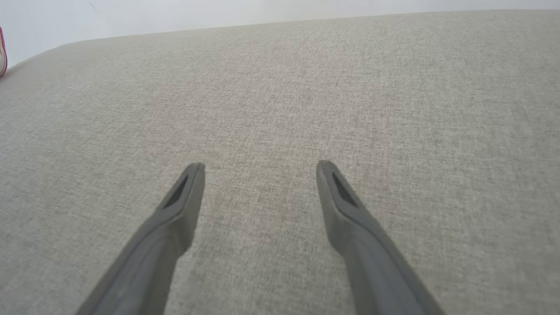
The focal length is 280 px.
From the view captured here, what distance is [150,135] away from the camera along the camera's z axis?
166mm

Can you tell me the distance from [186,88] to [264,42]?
0.089 m

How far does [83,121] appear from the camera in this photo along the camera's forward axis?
7.69 inches

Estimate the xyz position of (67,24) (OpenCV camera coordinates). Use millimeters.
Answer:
(-545, -343, 683)

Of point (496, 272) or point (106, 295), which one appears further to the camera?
point (496, 272)

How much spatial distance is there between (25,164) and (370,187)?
212 mm

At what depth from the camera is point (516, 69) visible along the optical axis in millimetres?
153

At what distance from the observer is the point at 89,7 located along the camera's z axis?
62.9 centimetres

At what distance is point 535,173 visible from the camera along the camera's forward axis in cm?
10.4

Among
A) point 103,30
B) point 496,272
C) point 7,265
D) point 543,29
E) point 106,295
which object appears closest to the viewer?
point 106,295

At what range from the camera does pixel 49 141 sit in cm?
18.6

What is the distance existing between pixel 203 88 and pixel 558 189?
195 mm

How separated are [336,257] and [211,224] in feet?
0.171

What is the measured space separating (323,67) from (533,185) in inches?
5.15

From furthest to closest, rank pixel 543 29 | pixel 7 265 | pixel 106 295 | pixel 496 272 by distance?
pixel 543 29 → pixel 7 265 → pixel 496 272 → pixel 106 295

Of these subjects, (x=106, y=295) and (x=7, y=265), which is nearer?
(x=106, y=295)

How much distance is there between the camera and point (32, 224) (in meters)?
0.135

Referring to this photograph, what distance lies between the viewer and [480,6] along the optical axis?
0.397 meters

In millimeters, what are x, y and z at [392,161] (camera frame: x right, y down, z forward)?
(48, 2, 120)

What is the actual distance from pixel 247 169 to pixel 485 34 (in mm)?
190

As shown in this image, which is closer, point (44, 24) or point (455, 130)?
point (455, 130)

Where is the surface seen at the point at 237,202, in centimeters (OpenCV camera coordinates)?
(-1.8, 2.0, 12.0)

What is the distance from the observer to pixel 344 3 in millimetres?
455
